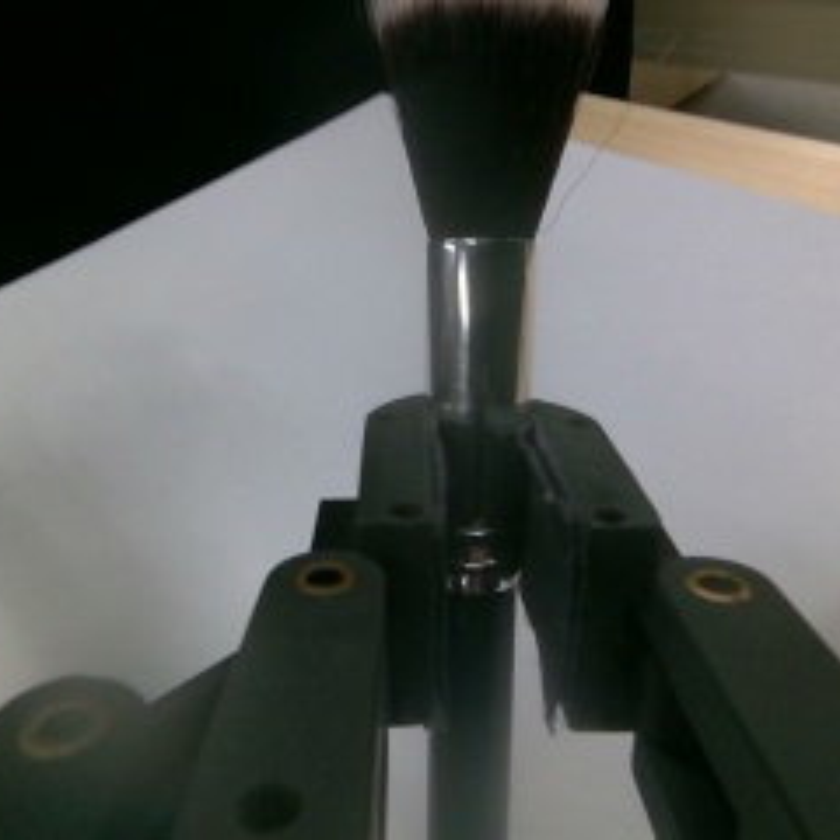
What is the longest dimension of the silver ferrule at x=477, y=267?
At its longest, the silver ferrule at x=477, y=267 measures roughly 19 mm.
